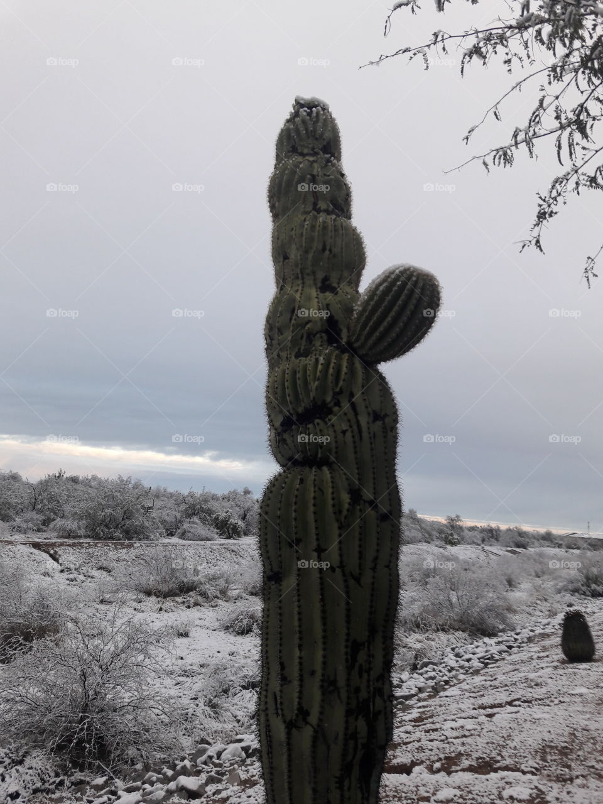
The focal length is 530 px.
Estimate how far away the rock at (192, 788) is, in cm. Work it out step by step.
Edges: (176, 786), (205, 786)
Physical span ≈ 21.6 cm
Apparent span = 205 − 176 = 29 px
Depth = focal length × physical span / apparent span = 530 × 21.6 / 29 = 394.8 cm
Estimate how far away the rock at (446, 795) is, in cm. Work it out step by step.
Edges: (433, 796), (460, 796)
Physical span ≈ 18.1 cm
Apparent span = 460 − 433 = 27 px
Depth = focal length × physical span / apparent span = 530 × 18.1 / 27 = 355.3 cm
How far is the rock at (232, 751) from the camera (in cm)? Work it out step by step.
Edges: (219, 758), (245, 756)
Physical span ≈ 22.3 cm
Apparent span = √((245 − 219)² + (758 − 756)²) = 26 px
Depth = focal length × physical span / apparent span = 530 × 22.3 / 26 = 454.6 cm
